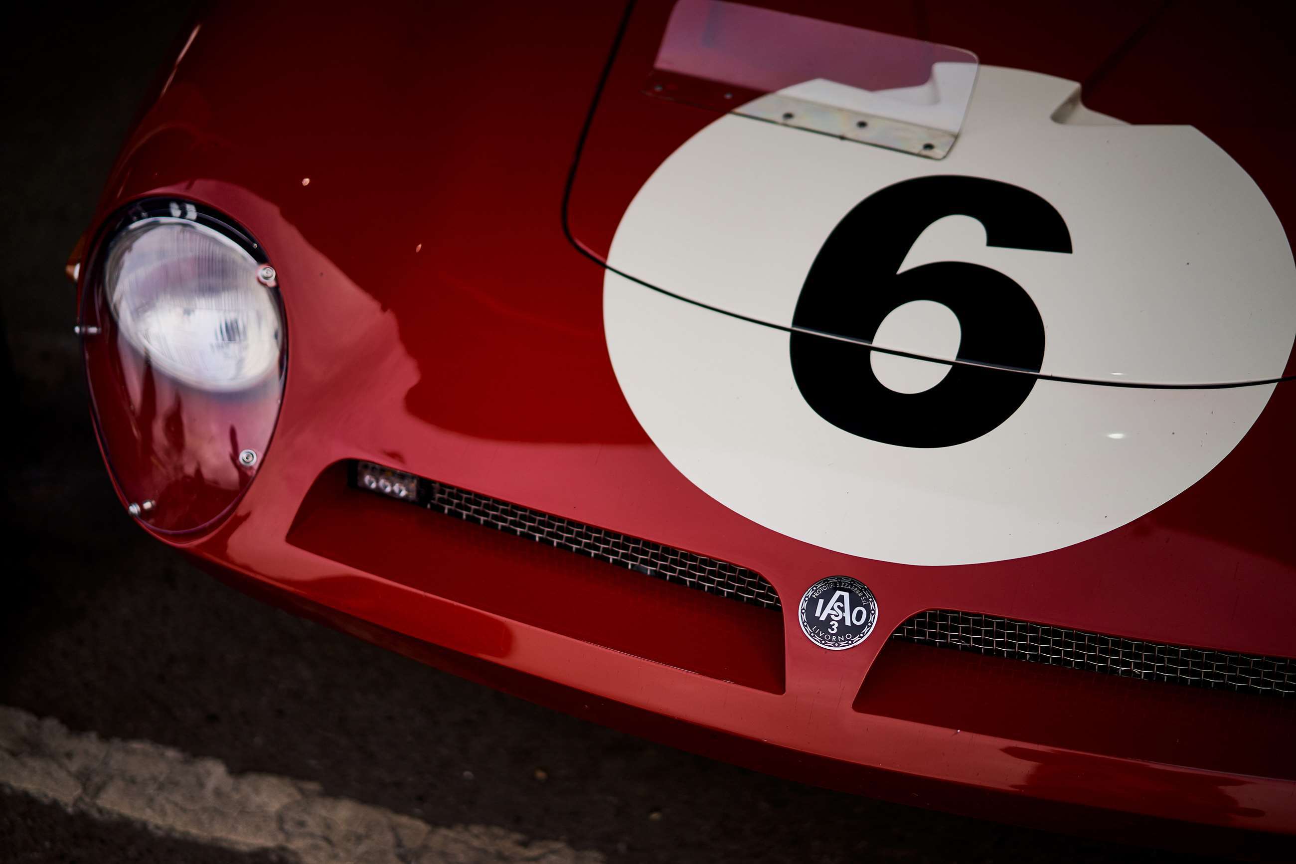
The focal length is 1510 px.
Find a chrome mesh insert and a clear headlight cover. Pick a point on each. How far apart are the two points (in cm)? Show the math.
Chrome mesh insert: at (577, 536), depth ≈ 112.0 cm
Clear headlight cover: at (182, 359), depth ≈ 113.1 cm
Gap across the image ≈ 32.5 cm
Depth gap = 113.1 - 112.0 = 1.1 cm
Straight-line distance = √(gap across the image² + depth gap²) = √(32.5² + 1.1²) = 32.5 cm
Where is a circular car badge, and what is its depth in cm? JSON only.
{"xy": [837, 613], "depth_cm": 105.2}
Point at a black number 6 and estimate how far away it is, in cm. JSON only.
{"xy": [957, 285], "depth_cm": 113.1}
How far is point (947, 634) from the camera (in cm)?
108.6
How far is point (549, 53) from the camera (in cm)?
125.4
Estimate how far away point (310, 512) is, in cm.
112.7
